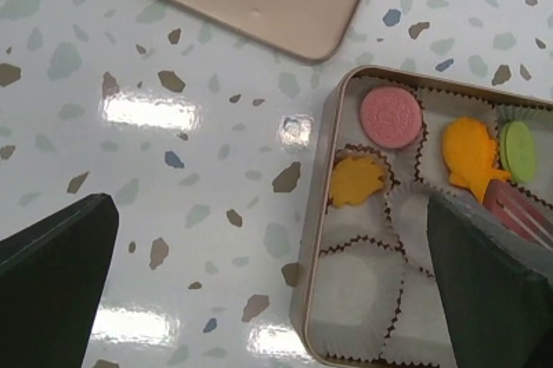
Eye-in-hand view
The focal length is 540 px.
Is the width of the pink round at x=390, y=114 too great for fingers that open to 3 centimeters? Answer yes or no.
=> yes
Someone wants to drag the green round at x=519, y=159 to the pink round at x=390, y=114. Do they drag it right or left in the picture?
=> left
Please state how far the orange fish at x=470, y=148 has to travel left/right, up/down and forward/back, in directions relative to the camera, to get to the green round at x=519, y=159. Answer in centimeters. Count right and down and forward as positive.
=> [+3.3, +0.8, -0.1]
